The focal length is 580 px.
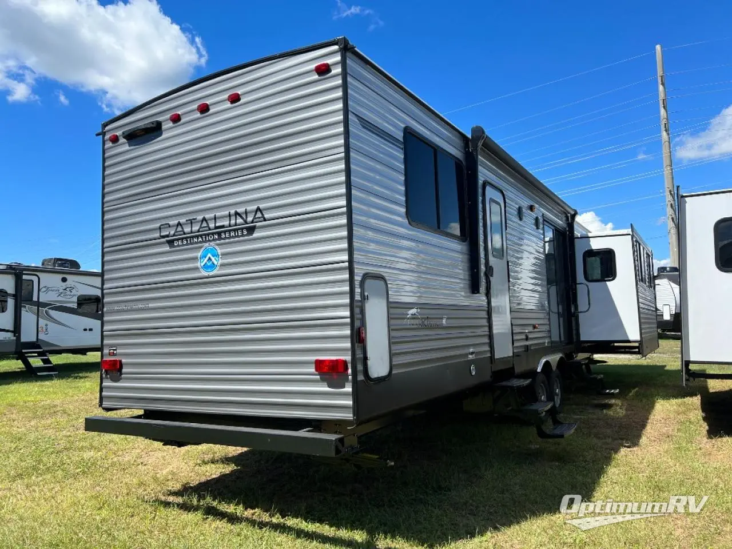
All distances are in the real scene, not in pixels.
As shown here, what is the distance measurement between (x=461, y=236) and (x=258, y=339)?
2.29 metres

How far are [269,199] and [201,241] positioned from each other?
0.74m

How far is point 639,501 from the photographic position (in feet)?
15.0

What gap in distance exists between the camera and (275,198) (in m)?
4.14

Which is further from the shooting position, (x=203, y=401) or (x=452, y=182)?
(x=452, y=182)

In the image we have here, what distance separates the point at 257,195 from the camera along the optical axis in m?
4.24

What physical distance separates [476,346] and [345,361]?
214 cm

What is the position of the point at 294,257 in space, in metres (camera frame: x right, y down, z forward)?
(-0.49, -0.12, 4.00)

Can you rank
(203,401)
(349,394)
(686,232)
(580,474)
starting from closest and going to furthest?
(349,394), (203,401), (580,474), (686,232)

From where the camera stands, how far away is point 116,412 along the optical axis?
29.1 ft

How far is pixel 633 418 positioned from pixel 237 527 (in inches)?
230

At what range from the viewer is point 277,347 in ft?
13.3

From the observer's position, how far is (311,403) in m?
3.84

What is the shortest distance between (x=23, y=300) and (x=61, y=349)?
1.71 m

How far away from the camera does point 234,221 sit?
14.3 ft

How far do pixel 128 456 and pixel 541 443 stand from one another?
4.54 metres

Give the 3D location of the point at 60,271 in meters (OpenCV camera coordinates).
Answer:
(-8.41, -0.07, 15.91)

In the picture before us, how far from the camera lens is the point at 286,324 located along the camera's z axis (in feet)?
13.1

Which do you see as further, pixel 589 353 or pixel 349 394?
pixel 589 353

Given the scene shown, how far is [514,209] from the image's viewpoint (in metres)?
6.97

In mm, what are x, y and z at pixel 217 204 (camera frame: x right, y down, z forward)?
(-1150, -541, 4465)

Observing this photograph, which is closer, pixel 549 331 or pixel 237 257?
pixel 237 257

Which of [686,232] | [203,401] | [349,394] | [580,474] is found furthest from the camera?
[686,232]
